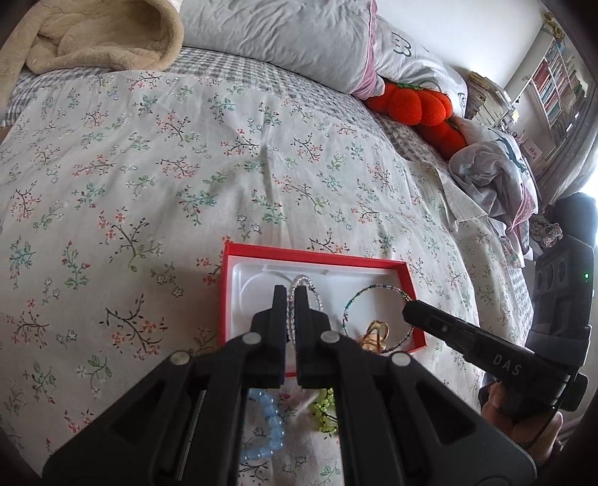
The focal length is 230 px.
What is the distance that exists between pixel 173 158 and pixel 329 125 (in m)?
0.276

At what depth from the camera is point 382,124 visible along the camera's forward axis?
65.0 cm

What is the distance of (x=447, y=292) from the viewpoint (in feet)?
1.022

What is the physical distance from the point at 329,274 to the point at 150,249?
162 millimetres

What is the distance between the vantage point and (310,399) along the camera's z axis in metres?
0.161

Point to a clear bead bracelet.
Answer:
(304,279)

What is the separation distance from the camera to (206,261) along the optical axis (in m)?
0.202

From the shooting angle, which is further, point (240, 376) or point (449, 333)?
point (449, 333)

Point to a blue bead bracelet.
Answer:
[272,422]

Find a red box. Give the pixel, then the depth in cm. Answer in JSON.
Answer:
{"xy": [318, 257], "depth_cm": 18.6}

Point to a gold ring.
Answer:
[378, 330]

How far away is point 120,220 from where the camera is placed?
182 millimetres

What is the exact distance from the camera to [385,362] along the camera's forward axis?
6.7 cm

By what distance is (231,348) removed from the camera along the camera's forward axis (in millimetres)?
73

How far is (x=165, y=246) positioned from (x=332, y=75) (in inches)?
24.18

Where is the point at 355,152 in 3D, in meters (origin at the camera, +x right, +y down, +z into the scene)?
(0.125, -0.156, 0.398)

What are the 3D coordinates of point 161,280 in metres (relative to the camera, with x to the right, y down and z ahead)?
(-0.108, 0.038, 0.172)

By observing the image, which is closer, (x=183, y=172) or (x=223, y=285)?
(x=223, y=285)

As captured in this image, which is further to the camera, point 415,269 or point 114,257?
point 415,269

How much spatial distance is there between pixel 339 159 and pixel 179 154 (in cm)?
26.6

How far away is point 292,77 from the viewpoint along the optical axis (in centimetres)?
52.9
